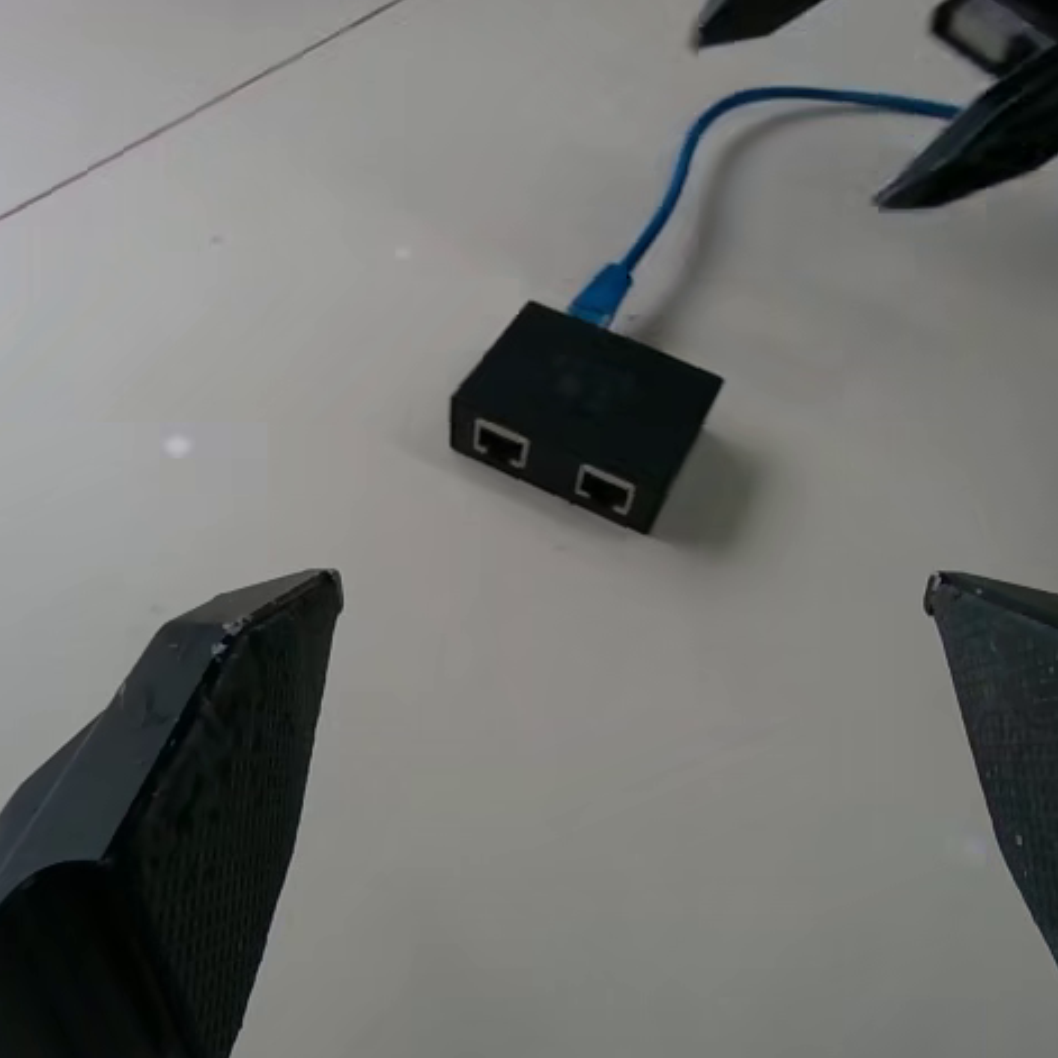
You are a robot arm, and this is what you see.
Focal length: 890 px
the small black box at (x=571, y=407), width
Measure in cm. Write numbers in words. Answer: Five centimetres
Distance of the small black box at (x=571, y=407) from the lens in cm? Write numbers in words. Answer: Twenty centimetres
